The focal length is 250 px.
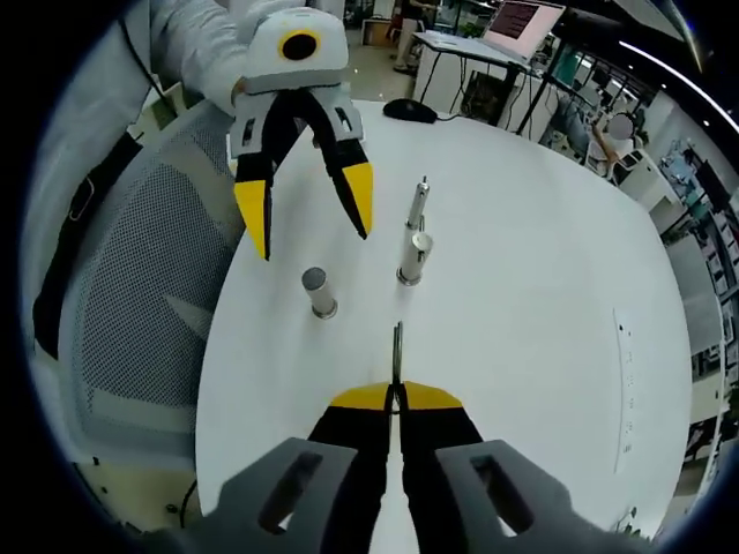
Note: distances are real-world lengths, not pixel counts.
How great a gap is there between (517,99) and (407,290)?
198.4cm

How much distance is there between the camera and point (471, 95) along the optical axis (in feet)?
6.266

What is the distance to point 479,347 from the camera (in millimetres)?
236

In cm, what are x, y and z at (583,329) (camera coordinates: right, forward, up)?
(28.2, 25.8, -7.5)

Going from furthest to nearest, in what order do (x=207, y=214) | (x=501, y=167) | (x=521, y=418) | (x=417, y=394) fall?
(x=501, y=167) → (x=207, y=214) → (x=521, y=418) → (x=417, y=394)

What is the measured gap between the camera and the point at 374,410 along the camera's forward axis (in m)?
0.079

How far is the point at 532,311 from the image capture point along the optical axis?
262 millimetres

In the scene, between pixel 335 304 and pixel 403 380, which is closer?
pixel 403 380

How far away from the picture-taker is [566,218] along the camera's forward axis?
1.159ft

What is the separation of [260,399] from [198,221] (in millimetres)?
215

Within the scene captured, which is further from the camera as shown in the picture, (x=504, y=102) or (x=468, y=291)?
(x=504, y=102)

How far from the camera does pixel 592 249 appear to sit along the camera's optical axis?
331 mm

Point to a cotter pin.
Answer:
[397,353]

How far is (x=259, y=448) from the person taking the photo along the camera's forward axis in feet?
0.545

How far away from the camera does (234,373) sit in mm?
196

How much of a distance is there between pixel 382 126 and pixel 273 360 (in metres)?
0.428

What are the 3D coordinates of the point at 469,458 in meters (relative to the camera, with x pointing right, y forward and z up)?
(0.022, 0.048, -0.047)

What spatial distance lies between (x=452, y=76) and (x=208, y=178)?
1.895 m
